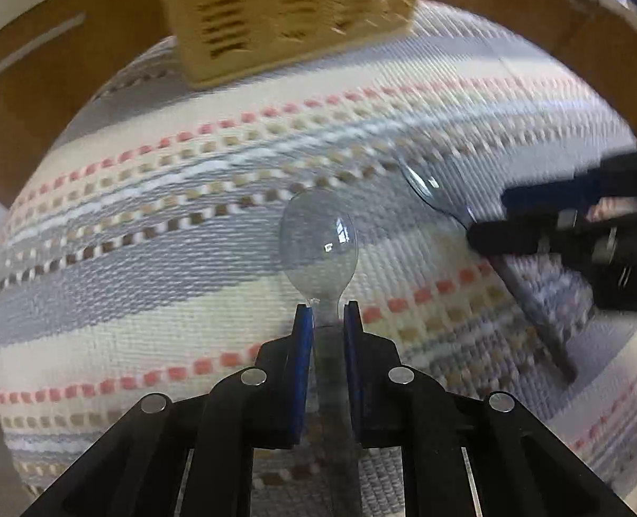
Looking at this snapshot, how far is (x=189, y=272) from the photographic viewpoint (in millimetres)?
134

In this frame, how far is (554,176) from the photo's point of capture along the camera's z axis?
168 mm

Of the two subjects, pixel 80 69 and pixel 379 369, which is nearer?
pixel 379 369

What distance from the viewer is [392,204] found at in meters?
0.15

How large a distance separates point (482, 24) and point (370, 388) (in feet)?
1.07

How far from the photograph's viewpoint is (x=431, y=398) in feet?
0.23

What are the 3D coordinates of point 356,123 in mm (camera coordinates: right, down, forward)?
(21, -74, 166)

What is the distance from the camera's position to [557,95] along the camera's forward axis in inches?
7.85

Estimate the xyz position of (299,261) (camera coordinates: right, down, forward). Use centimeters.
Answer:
(-0.8, 0.1, 13.7)

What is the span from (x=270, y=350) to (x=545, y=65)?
1.095 ft

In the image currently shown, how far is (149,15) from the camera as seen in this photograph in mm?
237

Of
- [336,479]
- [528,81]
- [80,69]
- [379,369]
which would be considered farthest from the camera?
[80,69]

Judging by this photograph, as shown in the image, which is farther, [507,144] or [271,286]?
[507,144]

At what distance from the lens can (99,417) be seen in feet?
0.36

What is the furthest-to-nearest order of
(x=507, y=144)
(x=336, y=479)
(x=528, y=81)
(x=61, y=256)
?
1. (x=528, y=81)
2. (x=507, y=144)
3. (x=61, y=256)
4. (x=336, y=479)

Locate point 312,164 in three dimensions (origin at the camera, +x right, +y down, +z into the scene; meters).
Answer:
(-0.003, -0.046, 0.156)

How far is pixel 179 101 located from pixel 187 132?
0.03m

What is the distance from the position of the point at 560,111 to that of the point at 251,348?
28.1 cm

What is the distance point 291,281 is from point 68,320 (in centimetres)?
11.3

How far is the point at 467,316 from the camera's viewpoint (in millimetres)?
136

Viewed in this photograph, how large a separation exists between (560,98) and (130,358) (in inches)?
13.88

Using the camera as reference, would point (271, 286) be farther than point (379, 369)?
Yes

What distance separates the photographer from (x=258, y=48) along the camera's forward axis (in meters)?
0.16
